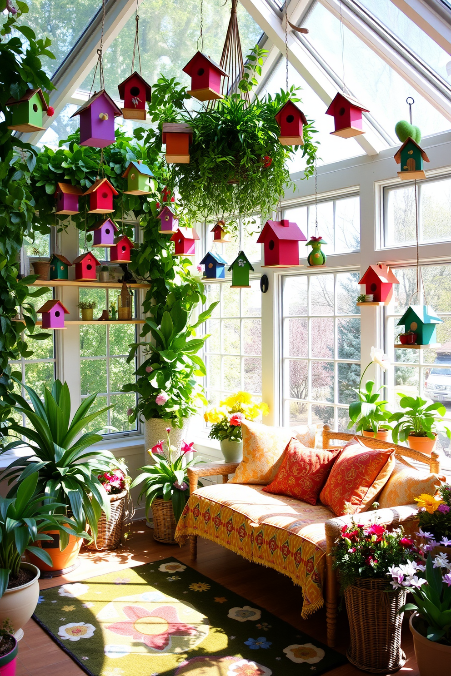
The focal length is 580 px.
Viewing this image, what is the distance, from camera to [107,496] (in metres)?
3.81

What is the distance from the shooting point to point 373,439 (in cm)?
349

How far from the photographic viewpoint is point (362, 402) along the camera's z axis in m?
3.54

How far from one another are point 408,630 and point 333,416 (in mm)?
1519

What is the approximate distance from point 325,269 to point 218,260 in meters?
0.80

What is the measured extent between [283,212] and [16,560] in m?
3.01

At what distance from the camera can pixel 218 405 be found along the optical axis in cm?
477

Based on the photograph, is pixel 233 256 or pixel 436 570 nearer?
pixel 436 570

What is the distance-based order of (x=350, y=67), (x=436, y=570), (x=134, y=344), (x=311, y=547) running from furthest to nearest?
(x=134, y=344) → (x=350, y=67) → (x=311, y=547) → (x=436, y=570)

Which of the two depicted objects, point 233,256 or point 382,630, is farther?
point 233,256

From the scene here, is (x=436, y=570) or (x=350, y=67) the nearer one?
(x=436, y=570)

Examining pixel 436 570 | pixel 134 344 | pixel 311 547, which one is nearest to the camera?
pixel 436 570

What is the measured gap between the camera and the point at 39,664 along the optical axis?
8.90 ft

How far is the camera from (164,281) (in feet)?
15.9

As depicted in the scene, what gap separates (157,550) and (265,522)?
4.30ft

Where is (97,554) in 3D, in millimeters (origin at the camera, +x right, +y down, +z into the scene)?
(-909, 1530, 4090)

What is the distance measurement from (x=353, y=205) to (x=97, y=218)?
2.05 meters

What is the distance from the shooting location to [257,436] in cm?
393

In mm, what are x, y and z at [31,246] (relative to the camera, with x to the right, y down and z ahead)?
(-1549, -734, 4605)

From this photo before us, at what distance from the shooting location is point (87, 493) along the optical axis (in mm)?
3688

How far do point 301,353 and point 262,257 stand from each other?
85 centimetres

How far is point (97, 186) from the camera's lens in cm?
327

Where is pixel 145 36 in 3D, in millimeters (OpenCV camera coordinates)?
(-550, -2072, 3963)
